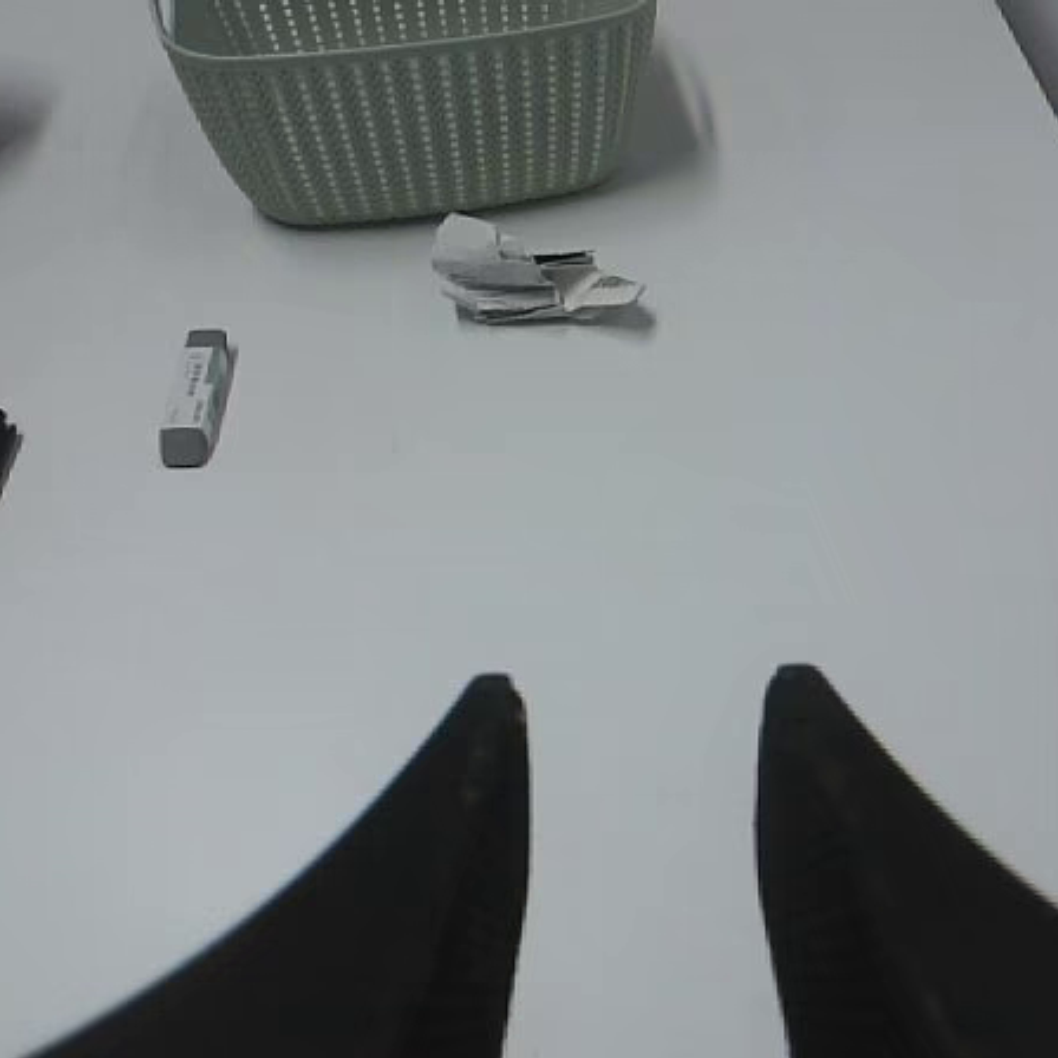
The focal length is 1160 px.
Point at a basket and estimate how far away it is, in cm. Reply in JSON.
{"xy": [350, 112], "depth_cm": 47.4}
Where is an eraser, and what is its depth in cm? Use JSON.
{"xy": [197, 402], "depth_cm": 44.7}
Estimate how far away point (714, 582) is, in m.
0.41
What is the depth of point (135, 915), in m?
0.34
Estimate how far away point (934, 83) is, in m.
0.60
